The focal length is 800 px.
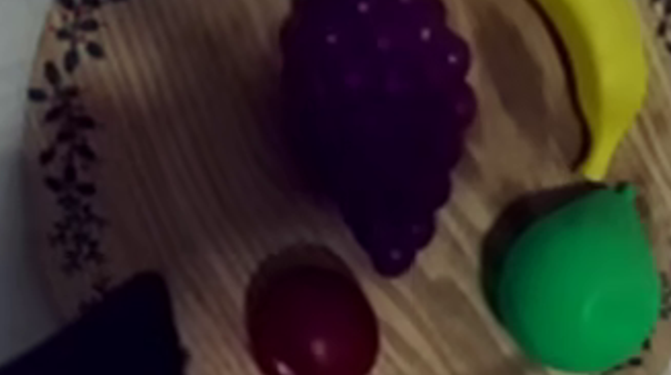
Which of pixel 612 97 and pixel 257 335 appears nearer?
pixel 257 335

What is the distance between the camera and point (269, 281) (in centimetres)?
29.2

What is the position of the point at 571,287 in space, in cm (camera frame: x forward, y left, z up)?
(28.3, -8.6, -3.8)

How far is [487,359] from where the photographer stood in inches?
12.40

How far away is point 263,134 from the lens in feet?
1.010

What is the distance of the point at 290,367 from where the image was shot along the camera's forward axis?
0.273 m

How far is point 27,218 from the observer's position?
0.954 ft

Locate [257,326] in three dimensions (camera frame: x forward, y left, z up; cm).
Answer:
(28.3, 2.8, -5.0)

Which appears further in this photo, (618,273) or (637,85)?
(637,85)

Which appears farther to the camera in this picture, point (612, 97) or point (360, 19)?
point (612, 97)

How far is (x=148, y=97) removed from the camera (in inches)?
11.68

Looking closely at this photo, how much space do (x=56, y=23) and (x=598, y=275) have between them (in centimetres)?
22.3

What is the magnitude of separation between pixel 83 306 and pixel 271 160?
3.64 inches

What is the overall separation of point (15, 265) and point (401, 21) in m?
0.172

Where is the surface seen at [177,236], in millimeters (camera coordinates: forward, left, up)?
(299, 60, -19)

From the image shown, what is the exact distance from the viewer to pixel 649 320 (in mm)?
283

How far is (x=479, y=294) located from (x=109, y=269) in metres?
0.145

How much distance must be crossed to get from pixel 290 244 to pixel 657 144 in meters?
0.170

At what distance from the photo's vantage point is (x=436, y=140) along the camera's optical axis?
0.279 meters

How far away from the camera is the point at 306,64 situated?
282 mm

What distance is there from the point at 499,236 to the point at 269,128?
0.103 m
